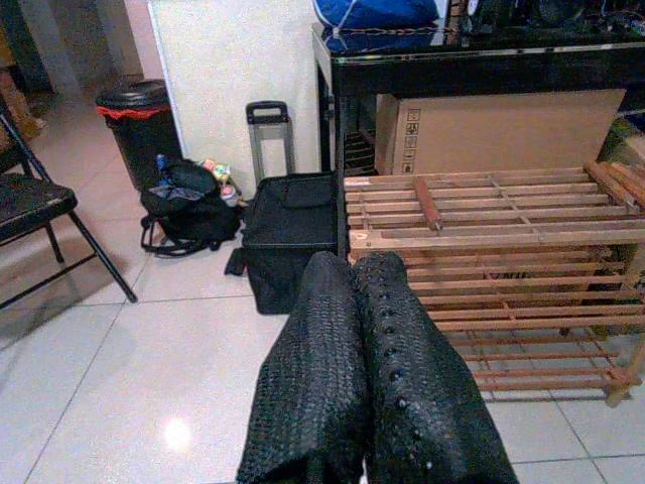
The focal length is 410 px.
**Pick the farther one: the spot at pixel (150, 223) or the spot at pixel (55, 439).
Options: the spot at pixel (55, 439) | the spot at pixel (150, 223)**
the spot at pixel (150, 223)

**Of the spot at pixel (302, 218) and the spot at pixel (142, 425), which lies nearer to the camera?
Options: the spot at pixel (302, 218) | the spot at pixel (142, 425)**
the spot at pixel (142, 425)

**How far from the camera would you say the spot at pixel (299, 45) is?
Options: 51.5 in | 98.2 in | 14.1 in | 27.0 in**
51.5 in

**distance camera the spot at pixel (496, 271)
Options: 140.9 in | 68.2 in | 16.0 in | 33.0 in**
33.0 in

